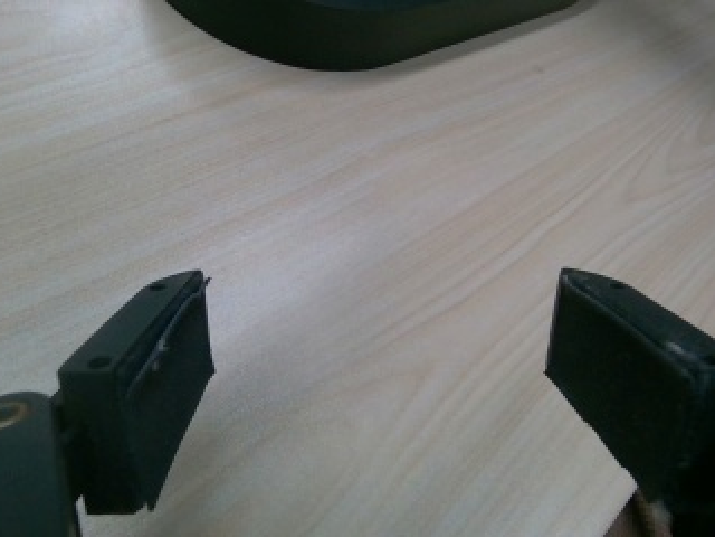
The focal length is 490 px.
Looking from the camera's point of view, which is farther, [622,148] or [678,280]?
[622,148]

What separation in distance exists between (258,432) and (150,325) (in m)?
0.067

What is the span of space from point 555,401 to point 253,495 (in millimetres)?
102

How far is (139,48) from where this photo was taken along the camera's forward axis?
0.177 metres

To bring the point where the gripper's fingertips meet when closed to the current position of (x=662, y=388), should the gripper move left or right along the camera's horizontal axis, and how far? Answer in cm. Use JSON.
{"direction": "right", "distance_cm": 4.1}

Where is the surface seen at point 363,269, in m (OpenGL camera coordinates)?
(0.002, 0.000, -0.163)

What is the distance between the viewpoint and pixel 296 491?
12.5 centimetres

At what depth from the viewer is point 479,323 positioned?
16.8cm

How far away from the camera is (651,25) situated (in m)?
0.318

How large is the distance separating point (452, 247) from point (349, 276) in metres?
0.043

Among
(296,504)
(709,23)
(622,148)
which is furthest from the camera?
(709,23)

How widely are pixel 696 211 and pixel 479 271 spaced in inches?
5.29

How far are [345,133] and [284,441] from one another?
117 mm

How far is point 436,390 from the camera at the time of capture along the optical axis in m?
0.152

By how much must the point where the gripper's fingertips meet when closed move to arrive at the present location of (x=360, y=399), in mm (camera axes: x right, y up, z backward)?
(-4, -32, -29)

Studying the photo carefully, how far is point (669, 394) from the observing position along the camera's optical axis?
0.072m

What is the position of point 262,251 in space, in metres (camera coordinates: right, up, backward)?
(-0.031, 0.005, -0.154)

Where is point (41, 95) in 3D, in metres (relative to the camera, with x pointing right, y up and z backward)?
(-0.106, 0.058, -0.155)

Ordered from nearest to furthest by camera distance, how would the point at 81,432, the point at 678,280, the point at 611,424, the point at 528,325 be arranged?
the point at 81,432 → the point at 611,424 → the point at 528,325 → the point at 678,280

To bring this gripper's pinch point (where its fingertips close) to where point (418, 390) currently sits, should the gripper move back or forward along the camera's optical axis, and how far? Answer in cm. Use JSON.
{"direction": "forward", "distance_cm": 3.7}

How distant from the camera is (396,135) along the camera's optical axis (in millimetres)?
198

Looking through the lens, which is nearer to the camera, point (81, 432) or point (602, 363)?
point (81, 432)

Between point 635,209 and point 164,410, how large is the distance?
0.222 meters

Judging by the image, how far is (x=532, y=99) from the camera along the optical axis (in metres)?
0.239

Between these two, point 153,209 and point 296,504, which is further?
point 153,209

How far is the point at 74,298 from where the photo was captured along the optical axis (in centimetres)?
12.9

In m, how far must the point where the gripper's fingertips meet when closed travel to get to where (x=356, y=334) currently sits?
0.041
